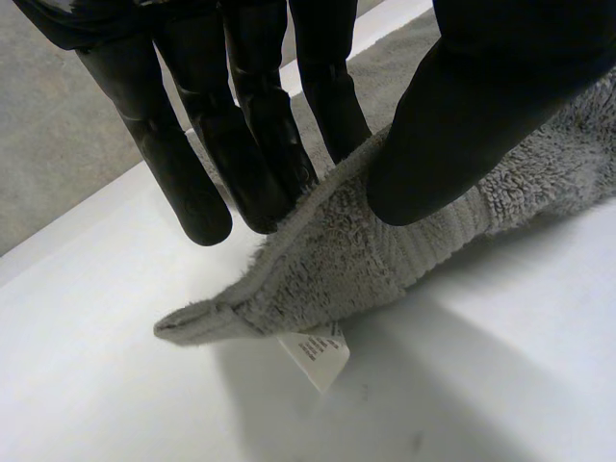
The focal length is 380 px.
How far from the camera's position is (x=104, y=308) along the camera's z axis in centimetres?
28.0

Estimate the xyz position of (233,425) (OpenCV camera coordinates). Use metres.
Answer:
(-0.030, 0.077, 0.152)

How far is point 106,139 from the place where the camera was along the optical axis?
568 mm

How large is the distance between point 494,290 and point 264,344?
0.336ft

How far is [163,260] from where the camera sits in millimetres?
293

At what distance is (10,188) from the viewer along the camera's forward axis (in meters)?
0.534

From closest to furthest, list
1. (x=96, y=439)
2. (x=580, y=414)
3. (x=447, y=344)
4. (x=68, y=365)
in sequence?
(x=580, y=414), (x=447, y=344), (x=96, y=439), (x=68, y=365)

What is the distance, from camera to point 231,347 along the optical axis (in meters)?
0.184

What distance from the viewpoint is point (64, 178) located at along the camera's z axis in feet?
1.838

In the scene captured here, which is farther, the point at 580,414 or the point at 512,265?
the point at 512,265

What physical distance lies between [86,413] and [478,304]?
0.206 meters

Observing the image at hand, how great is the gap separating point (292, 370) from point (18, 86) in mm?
571

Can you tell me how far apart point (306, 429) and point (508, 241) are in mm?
114

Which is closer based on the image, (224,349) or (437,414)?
(437,414)

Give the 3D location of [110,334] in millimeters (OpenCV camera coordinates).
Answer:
(-132, 67, 249)

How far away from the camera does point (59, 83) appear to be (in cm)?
51.9

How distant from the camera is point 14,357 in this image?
11.42 inches
